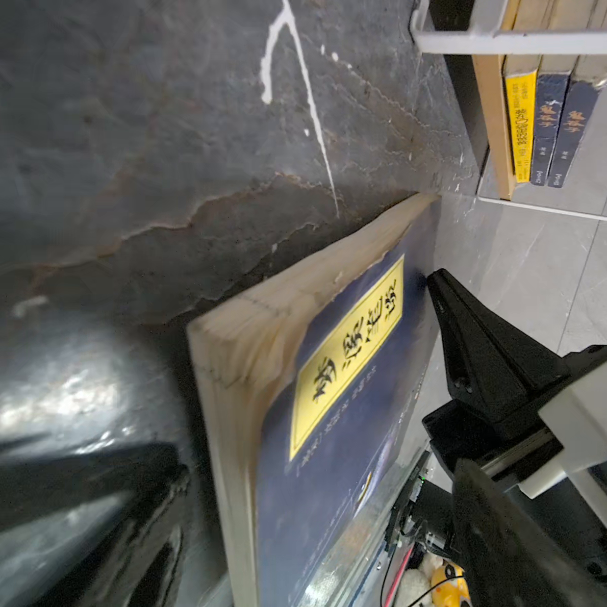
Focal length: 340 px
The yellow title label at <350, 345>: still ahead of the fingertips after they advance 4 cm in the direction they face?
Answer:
No
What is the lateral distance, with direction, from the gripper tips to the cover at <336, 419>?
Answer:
0.4 cm right
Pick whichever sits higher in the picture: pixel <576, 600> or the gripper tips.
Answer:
The gripper tips
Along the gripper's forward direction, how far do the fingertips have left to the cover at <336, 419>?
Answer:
2.5 cm
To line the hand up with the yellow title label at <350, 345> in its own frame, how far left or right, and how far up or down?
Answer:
0.8 cm right, 2.4 cm up
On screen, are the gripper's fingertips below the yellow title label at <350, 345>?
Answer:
Yes
